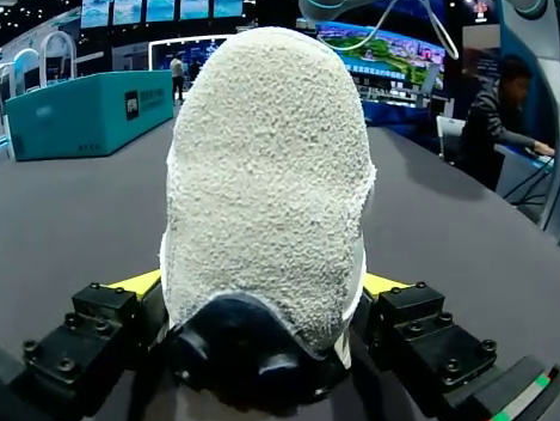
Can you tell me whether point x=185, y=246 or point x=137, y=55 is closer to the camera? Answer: Point x=185, y=246.
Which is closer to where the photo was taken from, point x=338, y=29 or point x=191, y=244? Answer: Point x=191, y=244.
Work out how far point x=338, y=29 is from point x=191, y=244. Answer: 2.78 m.
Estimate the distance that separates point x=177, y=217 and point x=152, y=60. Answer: 5.67 m.
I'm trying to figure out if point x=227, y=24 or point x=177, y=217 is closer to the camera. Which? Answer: Point x=177, y=217.
